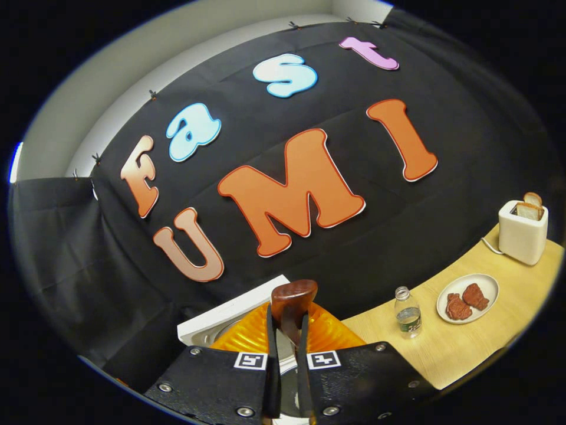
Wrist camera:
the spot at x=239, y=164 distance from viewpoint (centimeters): 55
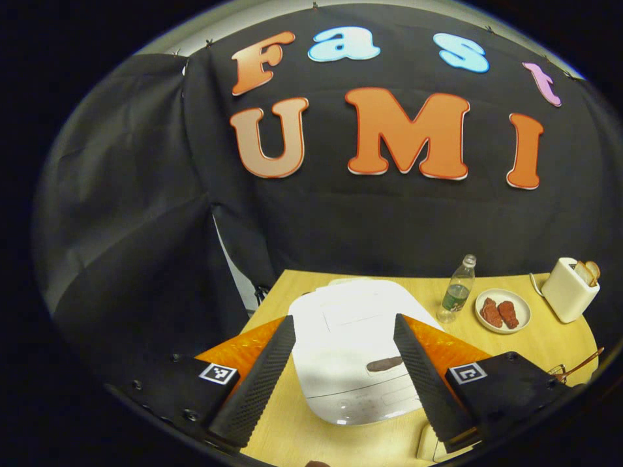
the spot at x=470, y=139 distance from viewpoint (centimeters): 41
